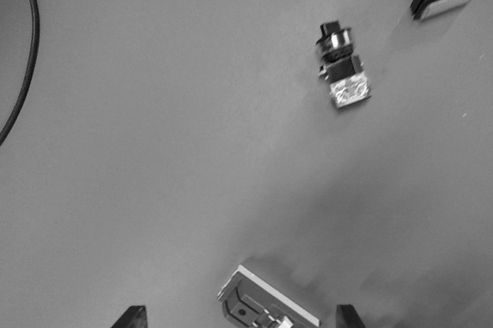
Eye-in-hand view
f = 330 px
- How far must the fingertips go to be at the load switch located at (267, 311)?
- Approximately 8.0 inches.
